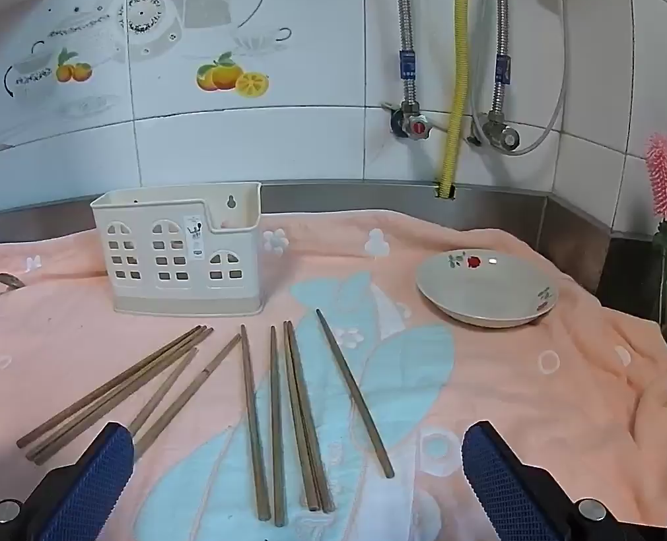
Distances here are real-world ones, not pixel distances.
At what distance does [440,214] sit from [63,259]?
579 millimetres

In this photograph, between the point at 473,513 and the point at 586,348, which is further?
the point at 586,348

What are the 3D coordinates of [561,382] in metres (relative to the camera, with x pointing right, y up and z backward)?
(0.228, -0.104, -0.346)

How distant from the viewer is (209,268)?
43.0 centimetres

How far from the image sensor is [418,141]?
1.851ft

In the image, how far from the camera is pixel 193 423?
1.005ft

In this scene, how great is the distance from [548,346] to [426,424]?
179mm

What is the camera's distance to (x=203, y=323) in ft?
1.452

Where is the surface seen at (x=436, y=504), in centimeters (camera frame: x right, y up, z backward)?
(7.6, -16.0, -24.3)

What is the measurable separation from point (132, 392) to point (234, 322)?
0.476 ft

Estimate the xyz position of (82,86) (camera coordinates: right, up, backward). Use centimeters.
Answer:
(-35.6, 28.3, -47.1)

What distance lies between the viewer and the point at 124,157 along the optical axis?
1.741ft

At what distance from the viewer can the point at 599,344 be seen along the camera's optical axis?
1.187 ft

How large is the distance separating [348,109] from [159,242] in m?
0.311

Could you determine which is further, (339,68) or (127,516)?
(339,68)

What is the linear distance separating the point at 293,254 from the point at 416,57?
0.337 metres

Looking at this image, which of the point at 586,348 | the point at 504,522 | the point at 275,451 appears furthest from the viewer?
the point at 586,348

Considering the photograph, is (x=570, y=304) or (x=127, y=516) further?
(x=570, y=304)

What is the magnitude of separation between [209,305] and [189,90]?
0.302m

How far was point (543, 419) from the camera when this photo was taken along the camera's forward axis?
30.5 cm

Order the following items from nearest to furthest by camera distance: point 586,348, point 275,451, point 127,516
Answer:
point 127,516 → point 275,451 → point 586,348

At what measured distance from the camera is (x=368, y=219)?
1.881 ft

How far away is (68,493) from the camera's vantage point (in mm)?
61
